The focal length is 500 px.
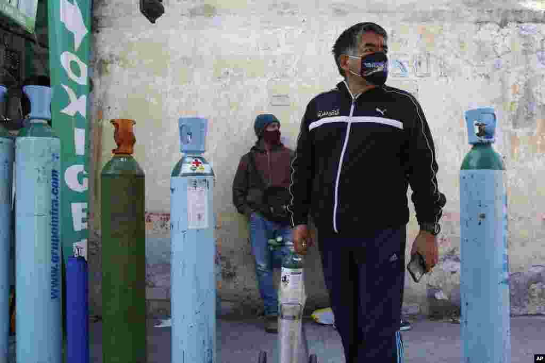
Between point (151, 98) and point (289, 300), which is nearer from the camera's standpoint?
point (289, 300)

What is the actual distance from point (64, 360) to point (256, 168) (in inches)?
88.3

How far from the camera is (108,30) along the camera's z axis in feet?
15.9

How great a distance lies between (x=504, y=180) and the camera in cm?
267

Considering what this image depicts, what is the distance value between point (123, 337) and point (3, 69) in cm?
325

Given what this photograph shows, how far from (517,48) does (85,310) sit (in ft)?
14.6

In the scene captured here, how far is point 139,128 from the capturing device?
192 inches

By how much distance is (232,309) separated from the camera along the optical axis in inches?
191

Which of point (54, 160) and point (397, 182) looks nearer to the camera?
point (397, 182)

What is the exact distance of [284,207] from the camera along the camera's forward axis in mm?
4527

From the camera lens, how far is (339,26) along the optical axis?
4816 millimetres

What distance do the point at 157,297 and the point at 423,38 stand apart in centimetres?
360

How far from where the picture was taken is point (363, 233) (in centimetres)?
244

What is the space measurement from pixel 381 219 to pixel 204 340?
50.9 inches

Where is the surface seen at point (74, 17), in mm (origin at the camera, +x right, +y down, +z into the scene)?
(-1697, -1412, 4262)

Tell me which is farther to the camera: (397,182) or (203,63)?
(203,63)

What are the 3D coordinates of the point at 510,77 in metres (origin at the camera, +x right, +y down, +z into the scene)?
(2.30, -1.01, 4.80)

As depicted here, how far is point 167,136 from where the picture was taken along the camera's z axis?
4.86 m

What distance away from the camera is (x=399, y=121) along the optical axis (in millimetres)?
2469

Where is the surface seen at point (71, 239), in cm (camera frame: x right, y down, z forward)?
(-165, 47, 406)

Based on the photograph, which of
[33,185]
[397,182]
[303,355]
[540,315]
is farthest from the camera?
[540,315]

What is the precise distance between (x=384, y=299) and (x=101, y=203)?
5.84ft

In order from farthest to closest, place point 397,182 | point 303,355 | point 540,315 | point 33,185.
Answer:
point 540,315
point 303,355
point 33,185
point 397,182
